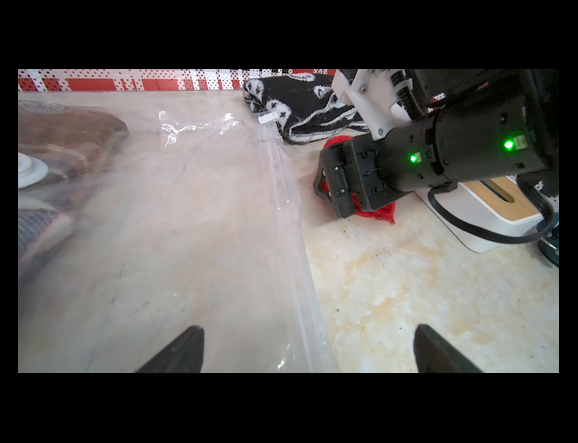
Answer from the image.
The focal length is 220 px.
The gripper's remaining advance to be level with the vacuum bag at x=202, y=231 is 144 mm.
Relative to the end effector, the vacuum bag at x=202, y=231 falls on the left.
